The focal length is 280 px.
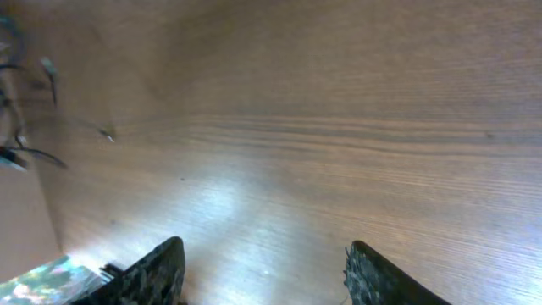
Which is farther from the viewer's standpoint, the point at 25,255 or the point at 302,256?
the point at 25,255

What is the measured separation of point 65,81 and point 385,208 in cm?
68.7

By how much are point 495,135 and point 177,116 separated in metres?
0.367

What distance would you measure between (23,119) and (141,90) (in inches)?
25.72

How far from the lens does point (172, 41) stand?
14.83 inches

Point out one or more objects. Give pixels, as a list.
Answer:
- cables (10, 66)

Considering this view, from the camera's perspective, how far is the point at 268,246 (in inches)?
14.06

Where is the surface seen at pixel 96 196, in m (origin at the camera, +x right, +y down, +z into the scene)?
(-0.399, 0.103, 0.635)

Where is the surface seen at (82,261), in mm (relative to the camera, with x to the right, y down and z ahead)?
(-547, 323, 801)

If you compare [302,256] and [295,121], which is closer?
[295,121]

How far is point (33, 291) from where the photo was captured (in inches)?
84.37

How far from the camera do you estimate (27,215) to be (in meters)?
0.831

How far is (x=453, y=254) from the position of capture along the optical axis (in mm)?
235

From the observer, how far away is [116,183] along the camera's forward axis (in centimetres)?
56.5

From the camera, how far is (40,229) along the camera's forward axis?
2.812ft

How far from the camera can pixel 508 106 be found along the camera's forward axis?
194 mm

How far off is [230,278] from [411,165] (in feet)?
1.027

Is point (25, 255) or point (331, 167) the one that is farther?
point (25, 255)
